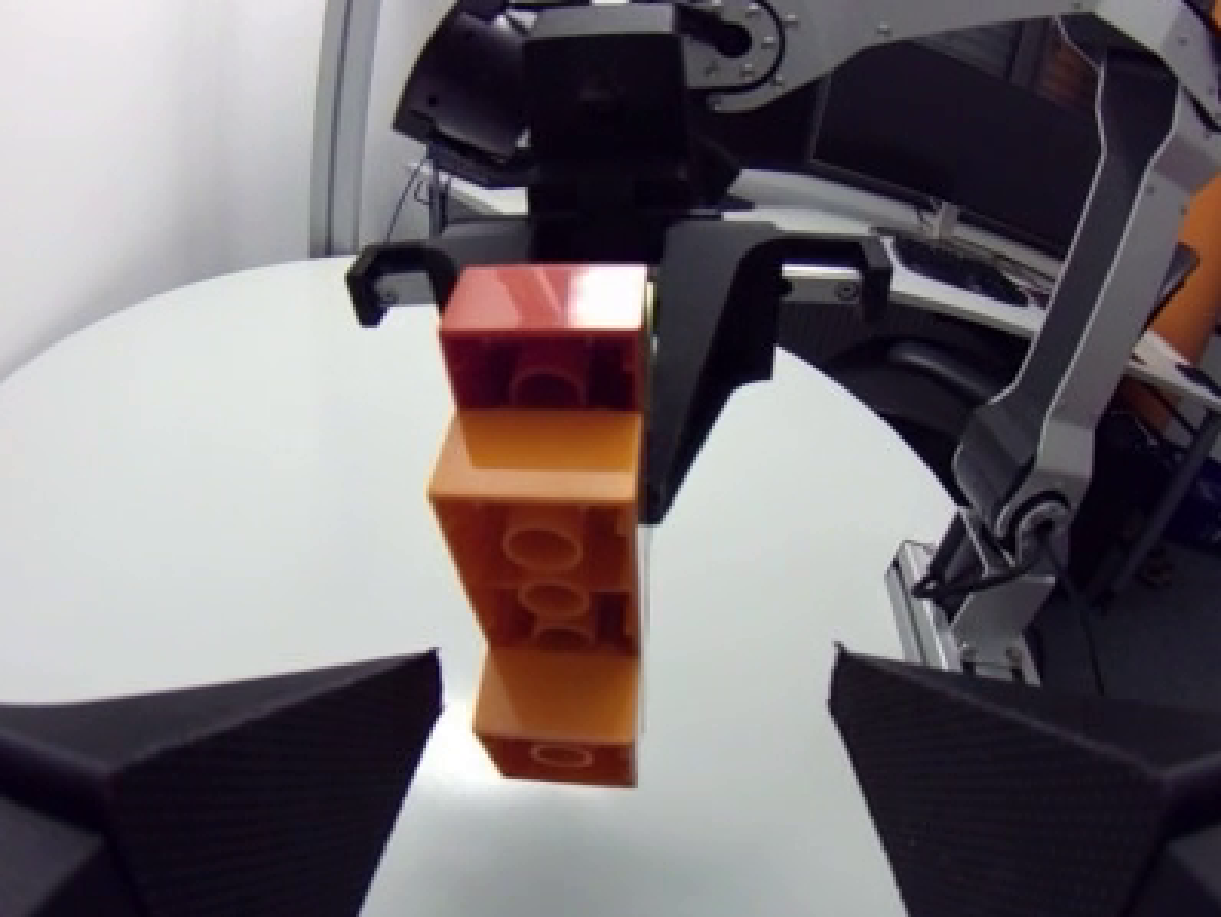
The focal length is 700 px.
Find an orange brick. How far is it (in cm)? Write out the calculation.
Pixel: (556, 694)
Edges: (477, 712), (636, 721)
Span in the image = √((636 − 477)² + (721 − 712)²) = 159 px
Real span ≈ 3.1 cm
Distance = focal length × real span ÷ span in the image = 700 × 3.1 ÷ 159 = 13.6 cm
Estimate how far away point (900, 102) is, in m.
1.406
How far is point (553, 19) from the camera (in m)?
0.163
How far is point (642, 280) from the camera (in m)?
0.109
